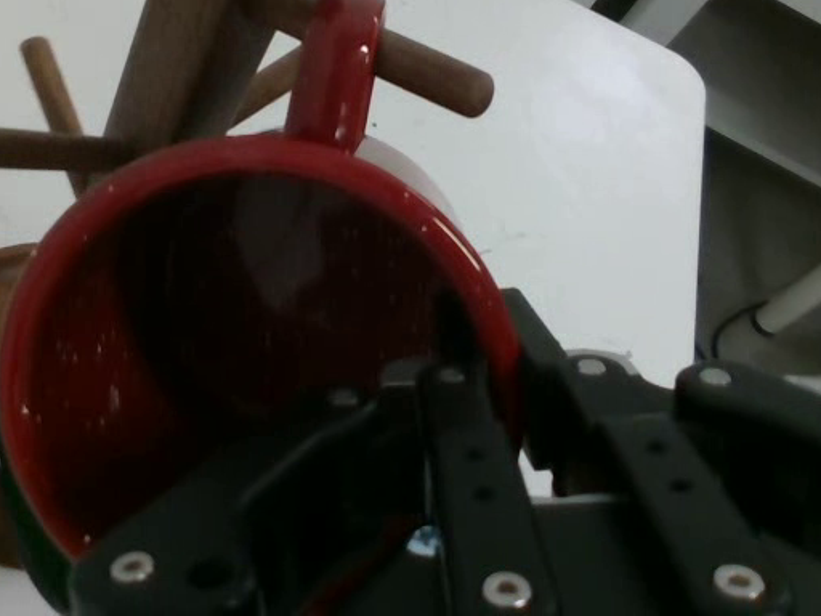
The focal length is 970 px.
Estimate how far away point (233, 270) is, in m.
0.245
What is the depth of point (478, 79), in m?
0.203
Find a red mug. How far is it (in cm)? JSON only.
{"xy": [238, 275], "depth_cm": 24.5}
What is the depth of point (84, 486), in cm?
20.0
